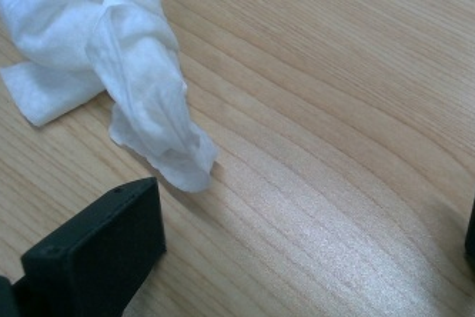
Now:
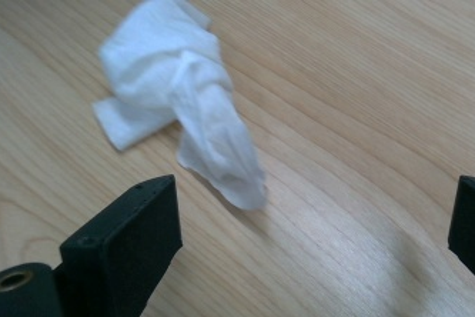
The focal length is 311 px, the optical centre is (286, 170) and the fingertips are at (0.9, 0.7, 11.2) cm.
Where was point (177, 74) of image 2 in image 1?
[96, 21]
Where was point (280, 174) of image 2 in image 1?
[237, 150]
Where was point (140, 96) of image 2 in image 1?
[50, 51]
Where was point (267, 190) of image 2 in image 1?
[220, 169]
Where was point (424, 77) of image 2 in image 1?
[406, 37]
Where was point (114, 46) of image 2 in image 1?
out of view
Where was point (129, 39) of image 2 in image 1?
out of view
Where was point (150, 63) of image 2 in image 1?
[62, 9]
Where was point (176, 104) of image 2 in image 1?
[96, 61]
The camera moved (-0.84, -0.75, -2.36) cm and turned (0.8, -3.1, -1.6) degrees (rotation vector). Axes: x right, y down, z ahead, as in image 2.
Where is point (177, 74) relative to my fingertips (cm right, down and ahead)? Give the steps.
Same point in image 1: (96, 21)
Lens distortion: small
Without the rotation = (96, 21) rotated by (-0.8, 3.1, 1.6) degrees = (123, 26)
Disparity in x = 123 − 177 = -54 px
Pixels from centre = 123 − 286 = -163 px
Depth = (focal length × move right − pixels from centre × move ahead) / disparity = (311 × (-0.84) − (-163) × (-2.36)) / (-54) = (-261.24 − 384.68) / (-54) = -645.92 / (-54) = 12.0 cm
Right of the camera = (x − centre x) × depth / focal length = (177 − 286) × 12.0 / 311 = -4.2 cm
Down from the camera = (y − centre y) × depth / focal length = (74 − 170) × 12.0 / 311 = -3.7 cm
From the fingertips = (right, down, depth) − fingertips = (-4.2, -3.7, 12.0) − (0.9, 0.7, 11.2) = (-5.1, -4.4, 0.8) cm
Would closing now pinch that exact spot? no
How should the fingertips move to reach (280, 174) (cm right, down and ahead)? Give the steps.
Same point in image 1: (237, 150)
Lens distortion: small
Without the rotation = (237, 150) rotated by (-0.8, 3.1, 1.6) degrees = (255, 153)
Disparity in x = 255 − 280 = -25 px
Pixels from centre = 255 − 286 = -31 px
Depth = (focal length × move right − pixels from centre × move ahead) / disparity = (311 × (-0.84) − (-31) × (-2.36)) / (-25) = (-261.24 − 73.16) / (-25) = -334.4 / (-25) = 13.4 cm
Right of the camera = (x − centre x) × depth / focal length = (280 − 286) × 13.4 / 311 = -0.3 cm
Down from the camera = (y − centre y) × depth / focal length = (174 − 170) × 13.4 / 311 = 0.2 cm
From the fingertips = (right, down, depth) − fingertips = (-0.3, 0.2, 13.4) − (0.9, 0.7, 11.2) = (-1.2, -0.5, 2.2) cm
Would closing now pinch that exact spot? no
